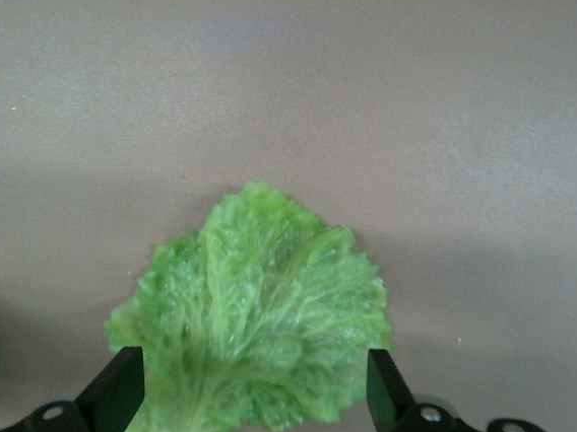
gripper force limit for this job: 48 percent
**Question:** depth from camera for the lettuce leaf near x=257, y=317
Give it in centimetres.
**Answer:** 16.9 cm.

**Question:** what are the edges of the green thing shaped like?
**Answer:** ruffled and jagged

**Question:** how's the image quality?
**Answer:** it's a bit soft and grainy, with dull, uneven lighting.

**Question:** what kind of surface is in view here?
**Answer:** it's a plain, smooth greyish-brown surface.

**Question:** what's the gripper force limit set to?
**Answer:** 48 percent

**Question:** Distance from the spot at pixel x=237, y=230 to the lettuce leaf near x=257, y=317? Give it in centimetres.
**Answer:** 3.9 cm.

